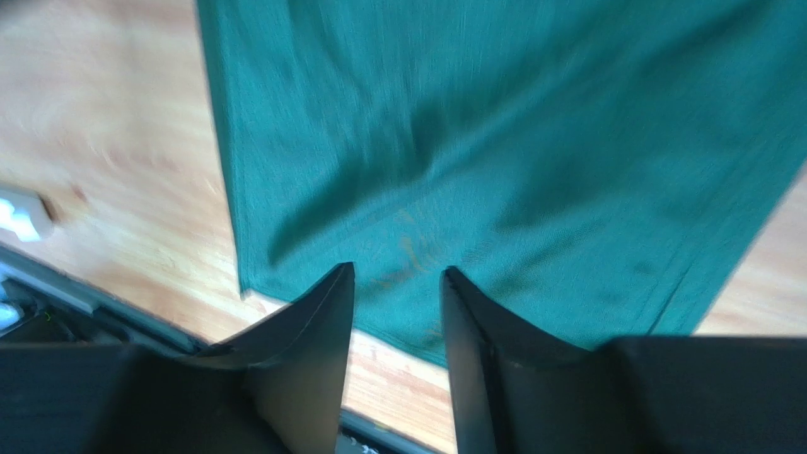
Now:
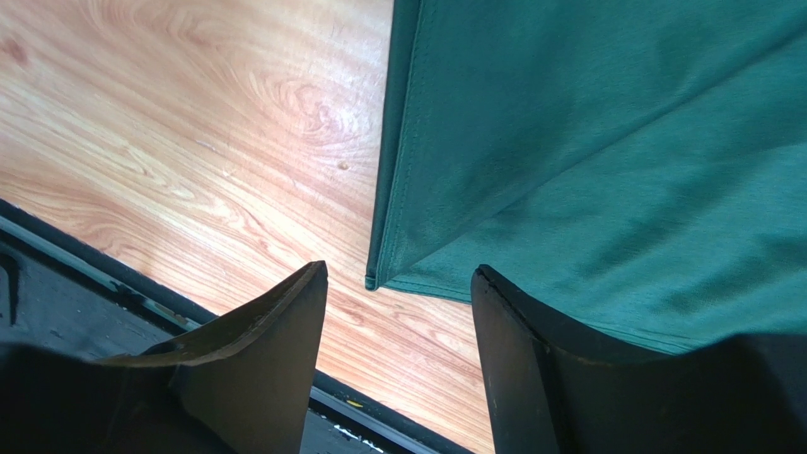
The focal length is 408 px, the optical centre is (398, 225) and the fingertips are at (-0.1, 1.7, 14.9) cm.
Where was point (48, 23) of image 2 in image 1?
[87, 170]
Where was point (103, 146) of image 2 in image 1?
[144, 249]
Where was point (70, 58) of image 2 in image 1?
[108, 192]
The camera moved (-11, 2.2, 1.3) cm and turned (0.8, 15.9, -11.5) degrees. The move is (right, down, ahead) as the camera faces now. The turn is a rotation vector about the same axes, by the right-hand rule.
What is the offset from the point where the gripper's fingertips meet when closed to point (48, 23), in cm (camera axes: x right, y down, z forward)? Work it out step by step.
Match in image 1: (87, 170)
Lens distortion: small
With the camera's turn undone = (87, 170) rotated by (-0.8, -15.9, 11.5) degrees = (-119, 66)
Disparity in x = -119 - 48 = -167 px
Pixels from centre = -119 - 398 = -517 px
Depth = (focal length * move right - pixels from centre * move ahead) / disparity = (408 * (-11) - (-517) * 1.3) / (-167) = (-4488 - (-672.1)) / (-167) = -3815.9 / (-167) = 22.8 cm
Right of the camera ≈ -19.8 cm
Down from the camera ≈ -11.4 cm
Offset = (right, down, depth) - fingertips = (-19.8, -11.4, 22.8) - (-0.1, 1.7, 14.9) = (-19.7, -13.1, 7.9) cm
Is that point where the fingertips would close? no
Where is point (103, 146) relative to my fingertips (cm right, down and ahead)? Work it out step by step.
Match in image 1: (144, 249)
Lens distortion: small
With the camera's turn undone = (144, 249) rotated by (-0.8, -15.9, 11.5) degrees = (-52, 184)
Disparity in x = -52 - 103 = -155 px
Pixels from centre = -52 - 398 = -450 px
Depth = (focal length * move right - pixels from centre * move ahead) / disparity = (408 * (-11) - (-450) * 1.3) / (-155) = (-4488 - (-585)) / (-155) = -3903 / (-155) = 25.2 cm
Right of the camera ≈ -18.5 cm
Down from the camera ≈ -5.0 cm
Offset = (right, down, depth) - fingertips = (-18.5, -5.0, 25.2) - (-0.1, 1.7, 14.9) = (-18.4, -6.7, 10.3) cm
Is that point where the fingertips would close? no
